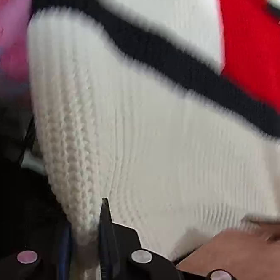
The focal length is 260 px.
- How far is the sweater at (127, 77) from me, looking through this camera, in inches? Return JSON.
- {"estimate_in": 6.5}
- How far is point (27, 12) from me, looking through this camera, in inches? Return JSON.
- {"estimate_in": 6.5}
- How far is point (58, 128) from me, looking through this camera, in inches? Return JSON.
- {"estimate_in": 4.1}
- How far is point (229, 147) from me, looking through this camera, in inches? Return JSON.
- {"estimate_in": 9.1}
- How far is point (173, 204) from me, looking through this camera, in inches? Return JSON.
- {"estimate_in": 7.1}
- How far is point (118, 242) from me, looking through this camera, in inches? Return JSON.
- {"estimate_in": 3.3}
